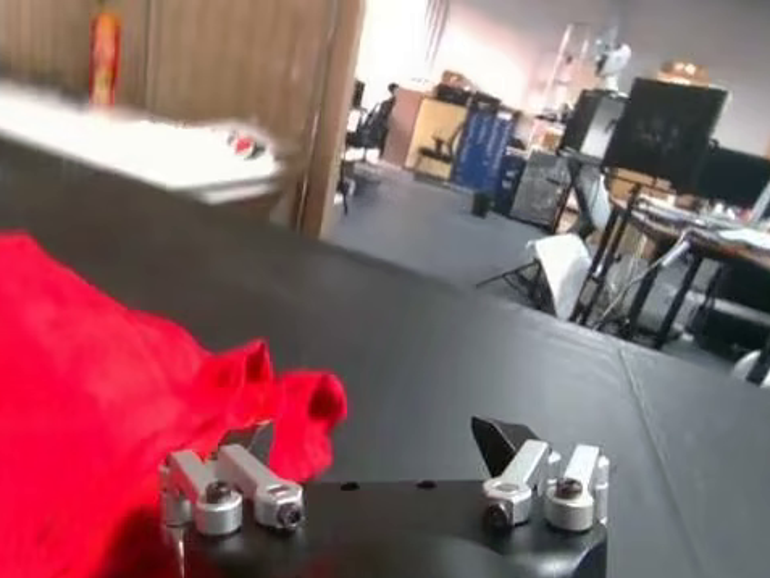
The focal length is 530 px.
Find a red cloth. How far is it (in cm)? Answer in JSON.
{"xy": [18, 393], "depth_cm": 22.2}
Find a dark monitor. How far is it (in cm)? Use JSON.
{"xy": [736, 176], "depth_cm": 328.6}
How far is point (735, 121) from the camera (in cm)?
571.5
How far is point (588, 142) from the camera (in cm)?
274.1
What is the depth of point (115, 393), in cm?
23.5
